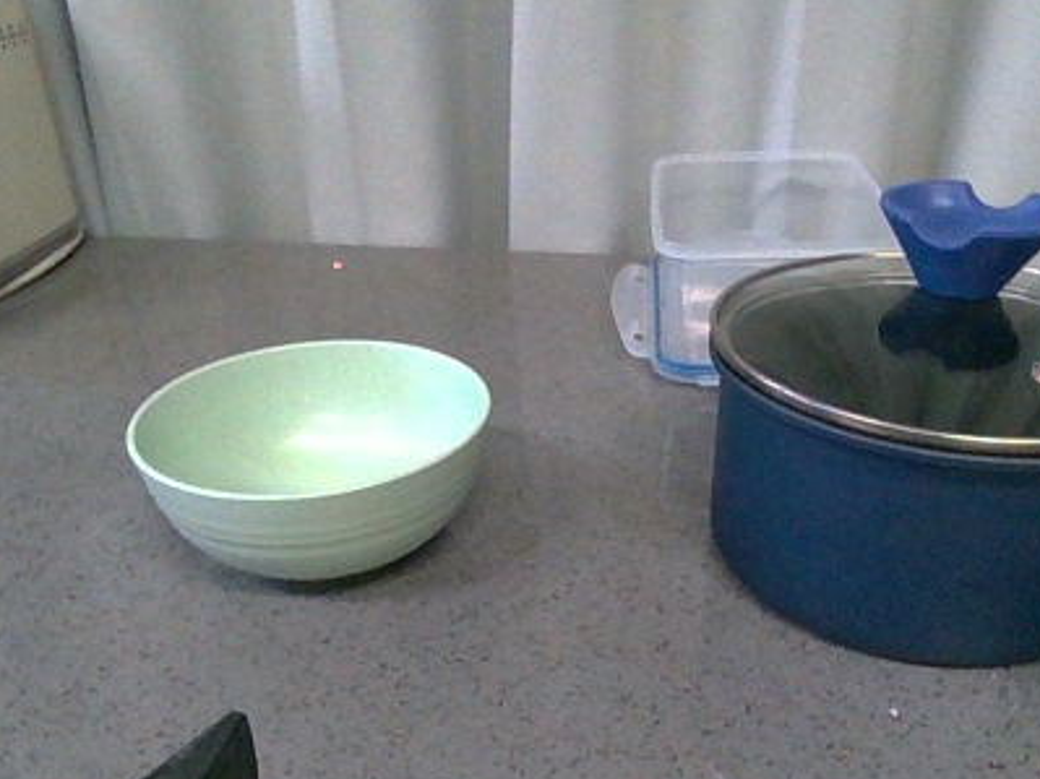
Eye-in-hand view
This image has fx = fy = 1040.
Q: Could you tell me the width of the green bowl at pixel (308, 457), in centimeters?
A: 11.6 cm.
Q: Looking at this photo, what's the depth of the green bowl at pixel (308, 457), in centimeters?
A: 44.2 cm.
